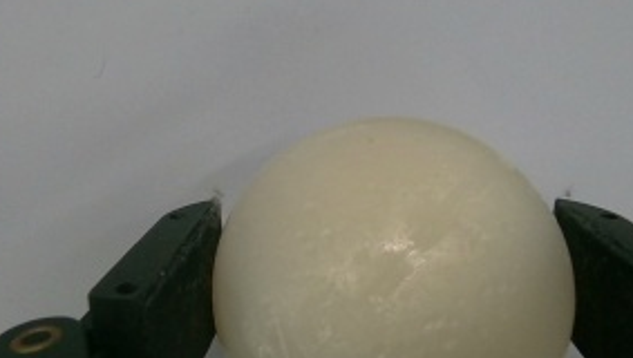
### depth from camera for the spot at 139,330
Roughly 6.5 centimetres

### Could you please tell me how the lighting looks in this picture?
Soft and slightly dim.

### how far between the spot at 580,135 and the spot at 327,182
Roughly 8.9 centimetres

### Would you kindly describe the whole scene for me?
A pale, rounded object with a slightly glossy, mottled surface sits between two dark gripper fingers. Its lower part is cut off by the bottom edge of the photo. Behind it is a plain, light background with little else in view.

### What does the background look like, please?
A plain, pale grey surface.

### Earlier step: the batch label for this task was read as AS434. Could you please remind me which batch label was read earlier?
The batch label read earlier was AS434.

